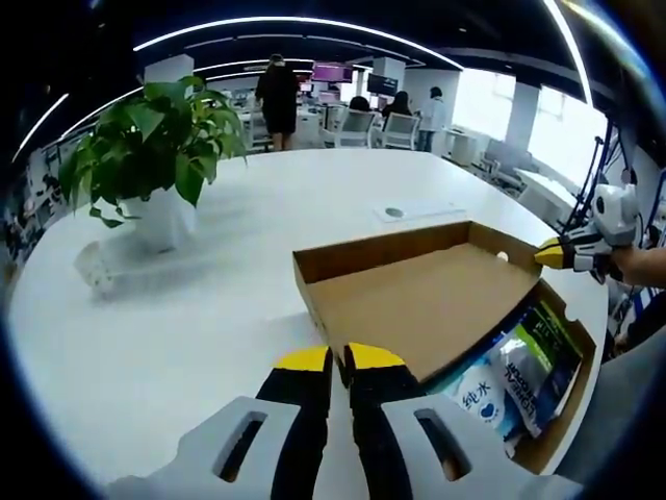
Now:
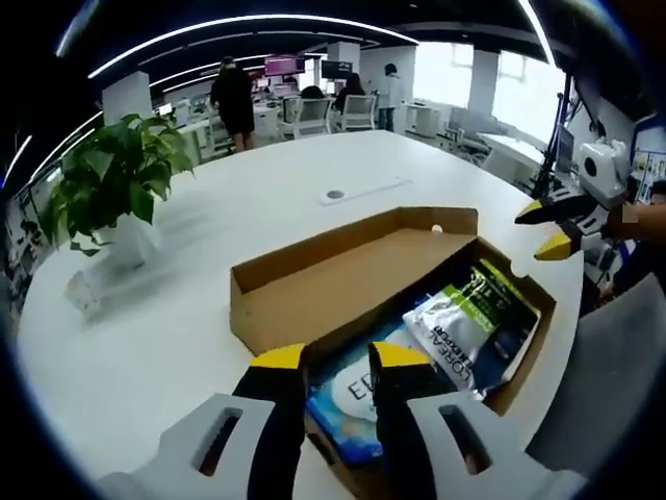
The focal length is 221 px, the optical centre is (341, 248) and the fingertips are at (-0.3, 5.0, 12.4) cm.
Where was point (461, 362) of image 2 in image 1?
[527, 398]
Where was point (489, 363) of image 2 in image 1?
[547, 399]
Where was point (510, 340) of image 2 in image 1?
[562, 379]
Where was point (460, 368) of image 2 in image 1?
[527, 404]
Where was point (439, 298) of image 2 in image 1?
[511, 337]
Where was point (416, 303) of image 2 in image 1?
[494, 340]
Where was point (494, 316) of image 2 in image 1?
[552, 356]
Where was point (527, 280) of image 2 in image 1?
[576, 324]
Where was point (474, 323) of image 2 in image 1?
[537, 361]
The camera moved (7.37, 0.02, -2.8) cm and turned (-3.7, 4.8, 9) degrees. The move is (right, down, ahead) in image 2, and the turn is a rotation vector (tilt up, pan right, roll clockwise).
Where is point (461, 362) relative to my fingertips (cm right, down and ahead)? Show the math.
Match in image 1: (527, 398)
Lens distortion: too large to triangulate
Depth by eye ≈ 16.1 cm
Right of the camera ≈ 11.0 cm
Down from the camera ≈ 10.5 cm
From the fingertips = (right, down, depth) − fingertips = (11.0, 10.5, 16.1) − (-0.3, 5.0, 12.4) = (11.3, 5.5, 3.7) cm
Between the fingers? no
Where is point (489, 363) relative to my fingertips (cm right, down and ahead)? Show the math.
Match in image 1: (547, 399)
Lens distortion: too large to triangulate
Depth by eye ≈ 15.4 cm
Right of the camera ≈ 14.2 cm
Down from the camera ≈ 11.0 cm
From the fingertips = (right, down, depth) − fingertips = (14.2, 11.0, 15.4) − (-0.3, 5.0, 12.4) = (14.5, 6.0, 3.0) cm
Between the fingers? no
